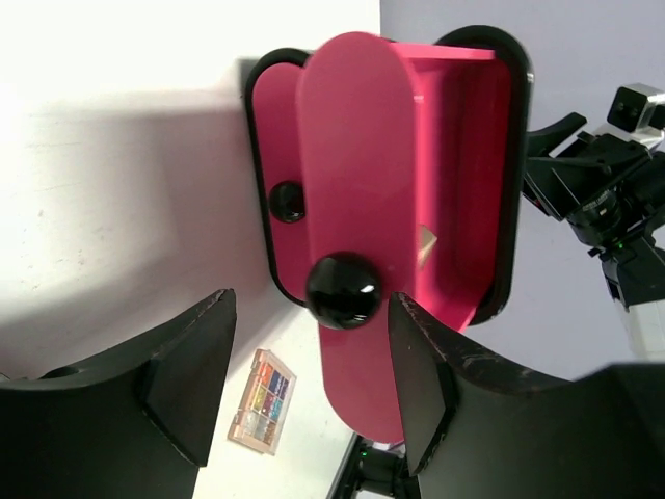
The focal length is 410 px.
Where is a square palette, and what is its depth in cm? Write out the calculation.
Position in the image: (260, 418)
Edges: (250, 447), (279, 360)
Size in pixels = sqrt((279 - 250)^2 + (447 - 360)^2) = 92 px
True size ≈ 7.2 cm
Distance = focal length * true size / size in pixels = 410 * 7.2 / 92 = 32.1 cm
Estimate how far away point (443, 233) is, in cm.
28.9
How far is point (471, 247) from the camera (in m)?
0.298
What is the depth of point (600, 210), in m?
0.433
